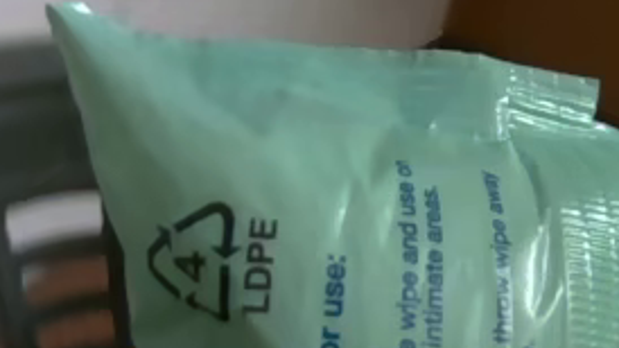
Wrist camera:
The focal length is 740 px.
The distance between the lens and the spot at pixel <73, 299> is 24cm.
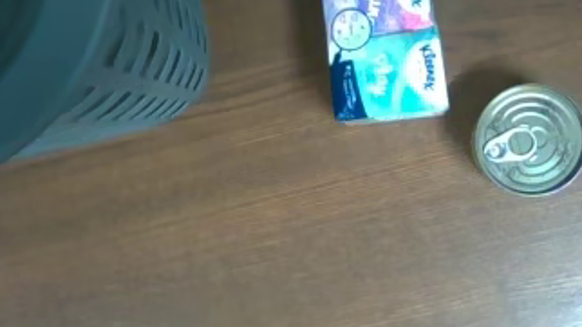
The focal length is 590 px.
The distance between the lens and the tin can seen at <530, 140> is 38cm.
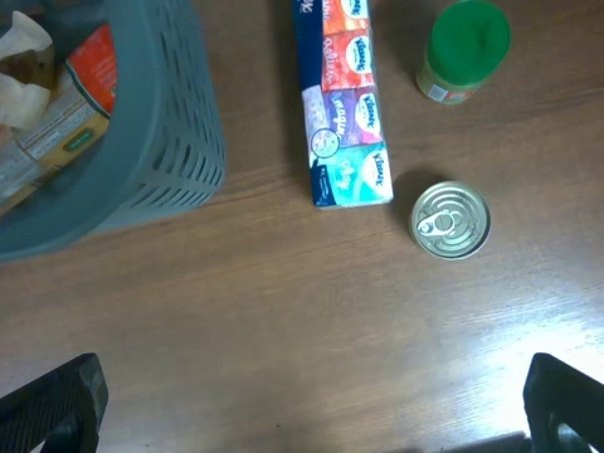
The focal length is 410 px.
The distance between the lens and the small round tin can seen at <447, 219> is 39cm.
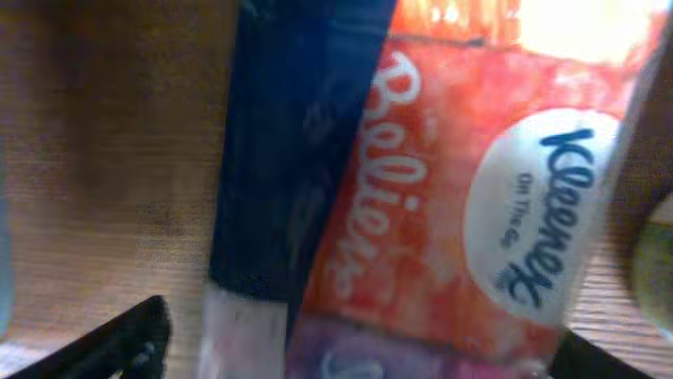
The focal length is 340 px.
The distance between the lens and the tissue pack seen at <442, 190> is 6cm.
